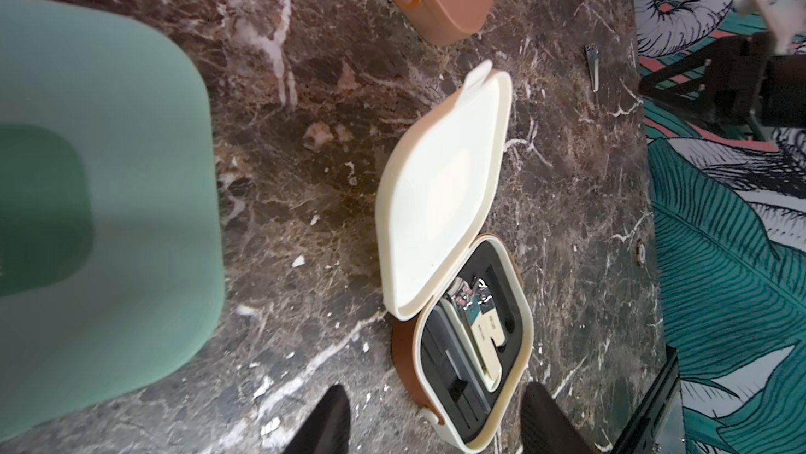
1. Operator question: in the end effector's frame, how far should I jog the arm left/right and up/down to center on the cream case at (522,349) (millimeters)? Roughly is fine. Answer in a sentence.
Go 69 mm right and 140 mm down.
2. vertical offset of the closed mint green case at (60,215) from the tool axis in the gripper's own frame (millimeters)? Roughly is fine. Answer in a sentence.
Move 38 mm up.
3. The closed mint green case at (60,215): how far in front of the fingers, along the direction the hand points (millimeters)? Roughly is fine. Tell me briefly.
About 24 mm along the axis.
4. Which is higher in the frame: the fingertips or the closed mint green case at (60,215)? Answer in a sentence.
In the frame, the closed mint green case at (60,215) appears higher than the fingertips.
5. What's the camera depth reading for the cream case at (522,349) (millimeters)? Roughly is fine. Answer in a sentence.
It's 283 mm away.
